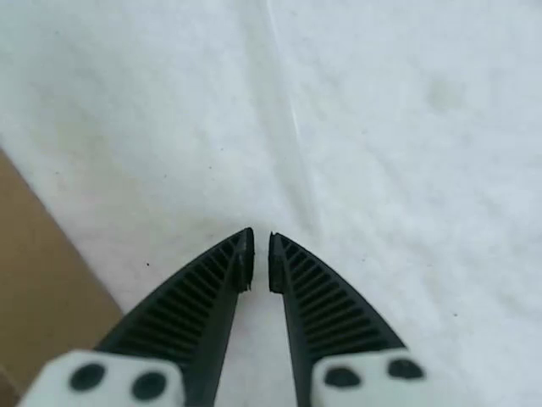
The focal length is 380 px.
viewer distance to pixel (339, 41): 12.0 cm.
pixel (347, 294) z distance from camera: 10.1 cm.
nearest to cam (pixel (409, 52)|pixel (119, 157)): Pixel (409, 52).
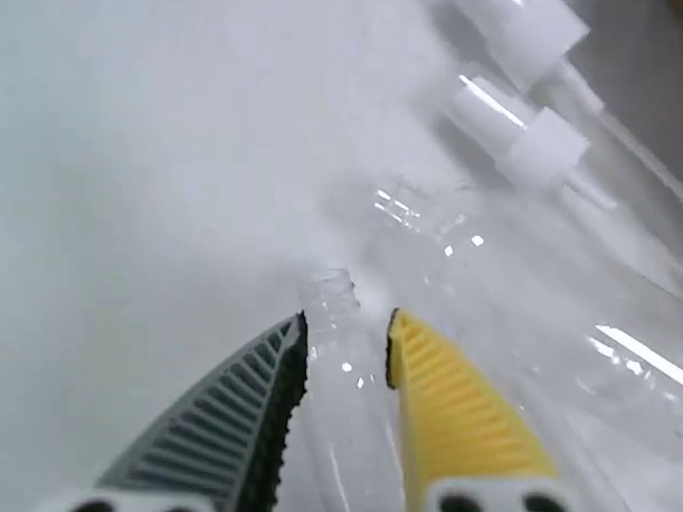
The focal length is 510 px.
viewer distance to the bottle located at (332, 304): 18.5 cm.
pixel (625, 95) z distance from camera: 15.3 cm.
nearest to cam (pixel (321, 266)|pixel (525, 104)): Pixel (525, 104).
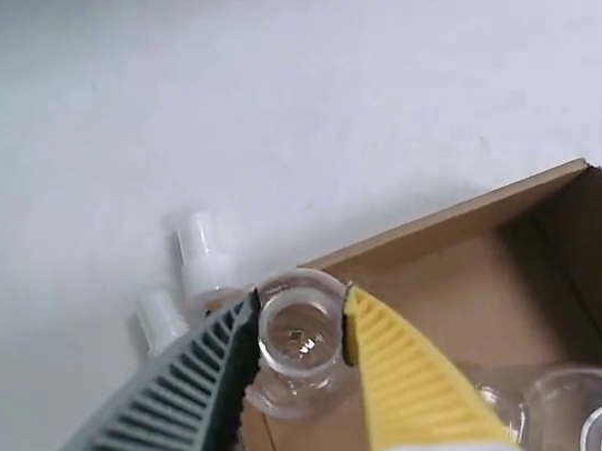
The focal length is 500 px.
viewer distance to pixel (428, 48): 24.7 cm.
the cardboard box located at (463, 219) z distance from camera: 18.1 cm.
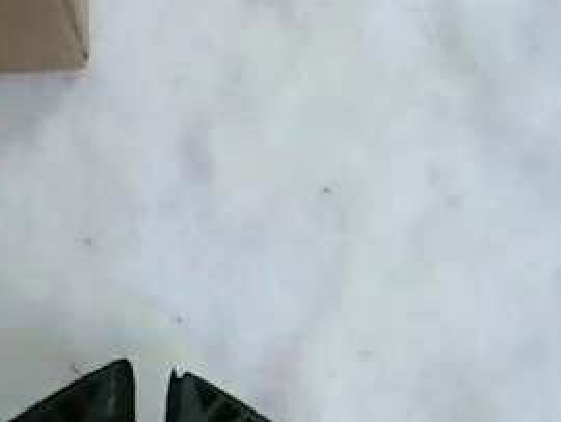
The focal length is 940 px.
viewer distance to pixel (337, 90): 16.5 cm.
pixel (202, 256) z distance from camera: 15.7 cm.
